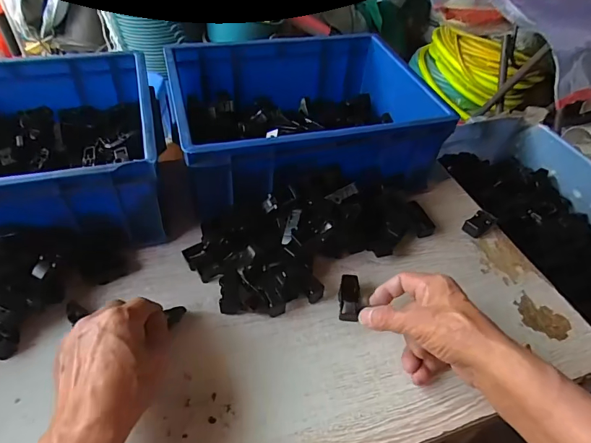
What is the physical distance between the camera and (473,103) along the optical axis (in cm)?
182.7

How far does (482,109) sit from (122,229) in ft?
5.455

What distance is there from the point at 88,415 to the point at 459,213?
0.492m

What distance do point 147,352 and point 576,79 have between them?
1.233 meters

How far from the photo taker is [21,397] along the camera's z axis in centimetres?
37.5

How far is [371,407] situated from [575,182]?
2.216 ft

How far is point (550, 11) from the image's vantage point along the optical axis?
1.199m

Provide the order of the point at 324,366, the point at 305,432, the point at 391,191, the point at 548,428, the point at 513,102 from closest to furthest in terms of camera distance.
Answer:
the point at 548,428 → the point at 305,432 → the point at 324,366 → the point at 391,191 → the point at 513,102

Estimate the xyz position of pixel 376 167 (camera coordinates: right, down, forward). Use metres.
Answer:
(0.103, -0.068, 0.525)

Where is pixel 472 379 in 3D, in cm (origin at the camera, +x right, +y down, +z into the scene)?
(15.0, 13.4, 35.0)

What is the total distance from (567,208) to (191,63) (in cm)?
75.8

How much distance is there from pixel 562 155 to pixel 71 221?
2.824 feet

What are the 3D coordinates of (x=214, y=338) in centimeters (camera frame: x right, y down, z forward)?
(-8.3, 12.0, 42.4)

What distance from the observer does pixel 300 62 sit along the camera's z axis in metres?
0.673

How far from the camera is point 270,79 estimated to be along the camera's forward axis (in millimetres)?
676

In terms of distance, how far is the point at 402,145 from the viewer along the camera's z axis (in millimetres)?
514

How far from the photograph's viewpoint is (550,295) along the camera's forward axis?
1.586 ft

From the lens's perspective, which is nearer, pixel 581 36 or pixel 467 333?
pixel 467 333

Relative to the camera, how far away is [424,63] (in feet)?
6.258

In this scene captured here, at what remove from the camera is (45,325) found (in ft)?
1.386

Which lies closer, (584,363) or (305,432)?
(305,432)

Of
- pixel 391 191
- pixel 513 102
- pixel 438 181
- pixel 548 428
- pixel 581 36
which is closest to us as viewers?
pixel 548 428

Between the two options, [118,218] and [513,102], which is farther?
[513,102]
